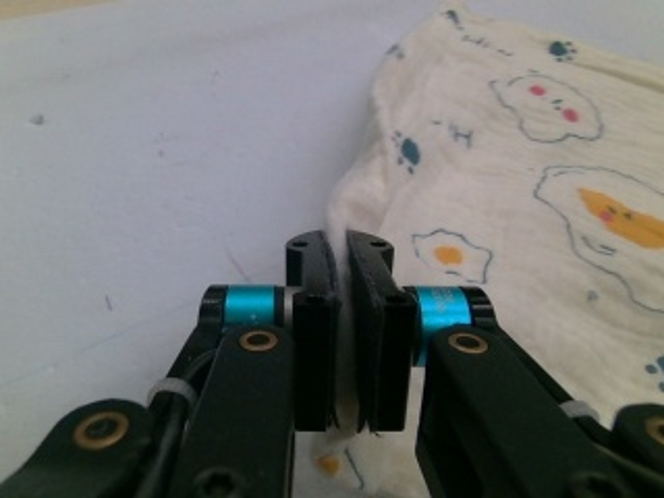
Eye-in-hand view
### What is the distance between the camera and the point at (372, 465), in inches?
~4.0 in

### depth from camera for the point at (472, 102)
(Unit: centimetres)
~22.4 cm

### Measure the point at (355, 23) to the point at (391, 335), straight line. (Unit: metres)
~0.242 m

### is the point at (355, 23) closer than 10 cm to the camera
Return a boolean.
false

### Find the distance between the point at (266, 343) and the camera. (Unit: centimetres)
~7.2 cm

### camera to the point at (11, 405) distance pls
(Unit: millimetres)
~117 mm

